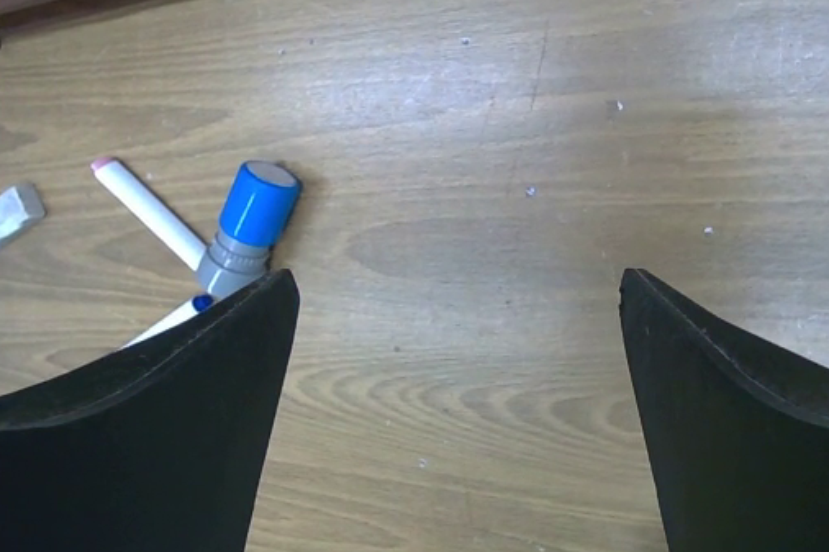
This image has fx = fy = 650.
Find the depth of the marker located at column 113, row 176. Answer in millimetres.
329 millimetres
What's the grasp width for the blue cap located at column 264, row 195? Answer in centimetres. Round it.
3 centimetres
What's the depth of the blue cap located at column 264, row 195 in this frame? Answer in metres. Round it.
0.28 metres
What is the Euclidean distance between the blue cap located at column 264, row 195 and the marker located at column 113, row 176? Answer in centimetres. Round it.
11 centimetres
